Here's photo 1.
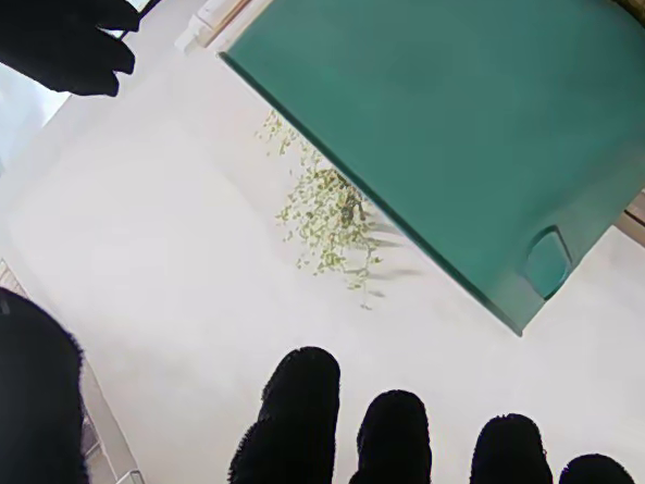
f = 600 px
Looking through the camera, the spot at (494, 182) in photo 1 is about 11 inches away.
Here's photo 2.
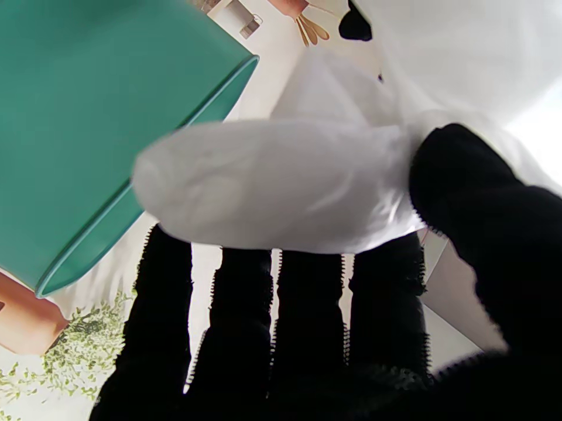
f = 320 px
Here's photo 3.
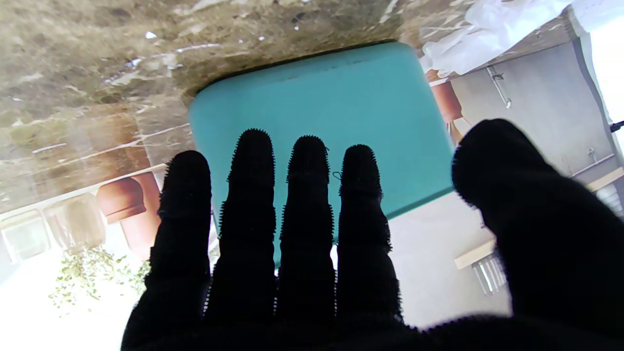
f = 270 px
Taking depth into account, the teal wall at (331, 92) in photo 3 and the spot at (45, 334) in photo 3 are 24 inches apart.
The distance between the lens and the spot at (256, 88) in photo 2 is 26 inches.
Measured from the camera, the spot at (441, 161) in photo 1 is 11 inches away.
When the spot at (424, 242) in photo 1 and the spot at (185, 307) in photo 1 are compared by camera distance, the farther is the spot at (185, 307) in photo 1.
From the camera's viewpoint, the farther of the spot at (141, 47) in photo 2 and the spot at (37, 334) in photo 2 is the spot at (37, 334) in photo 2.
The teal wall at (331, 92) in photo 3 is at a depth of 9 inches.
